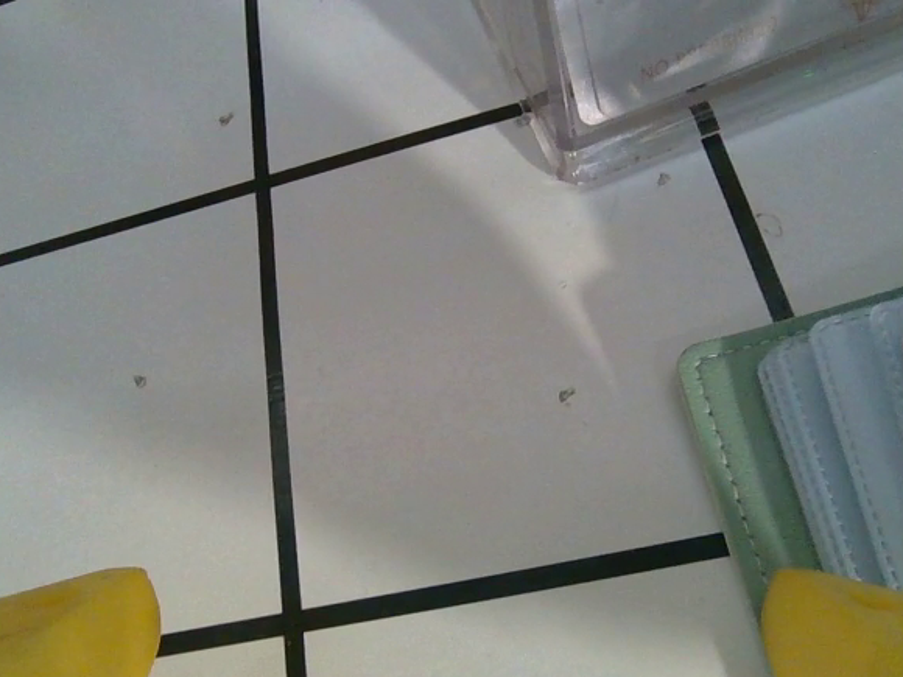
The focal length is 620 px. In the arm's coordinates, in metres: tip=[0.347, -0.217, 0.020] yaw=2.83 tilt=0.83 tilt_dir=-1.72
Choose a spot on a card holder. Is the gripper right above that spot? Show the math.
Card holder: pixel (827, 452)
Where the gripper would land: (473, 601)
Error right in the picture: about 0.057 m
Error up in the picture: about 0.022 m
Picture right, in the arm's axes = (cos(yaw), sin(yaw)) = (cos(2.83), sin(2.83)) = (-0.952, 0.307)
Picture up, in the arm's axes = (-sin(yaw), cos(yaw)) = (-0.307, -0.952)
Move = error right * picture right + error up * picture up = 0.057 * (-0.952, 0.307) + 0.022 * (-0.307, -0.952) = (-0.061, -0.003) m
Goal = tip + move = (0.347, -0.217) + (-0.061, -0.003) = (0.286, -0.220) m
Length of the move = sqrt((-0.061)^2 + (-0.003)^2) = 0.061 m
Lined up (within 0.02 m)? 0.061 >= 0.02, so no
